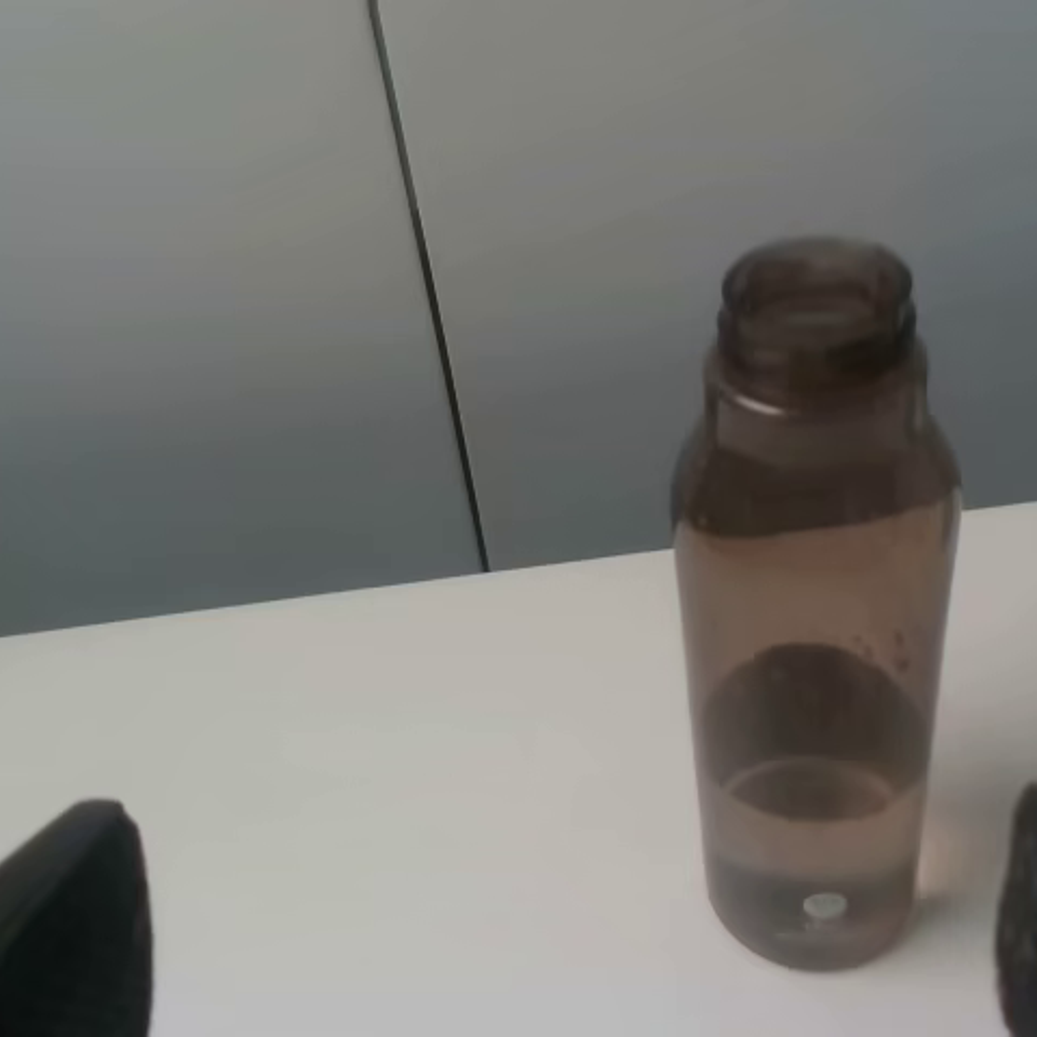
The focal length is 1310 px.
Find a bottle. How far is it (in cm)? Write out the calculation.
Position in the image: (817, 474)
Edge pixels: (678, 587), (944, 618)
Size in pixels = sqrt((944 - 678)^2 + (618 - 587)^2) = 268 px
True size ≈ 6.1 cm
Distance from the camera = focal length * true size / size in pixels = 1310 * 6.1 / 268 = 29.8 cm
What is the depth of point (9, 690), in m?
0.507
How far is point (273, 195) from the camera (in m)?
0.568
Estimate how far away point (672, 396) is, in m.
0.642
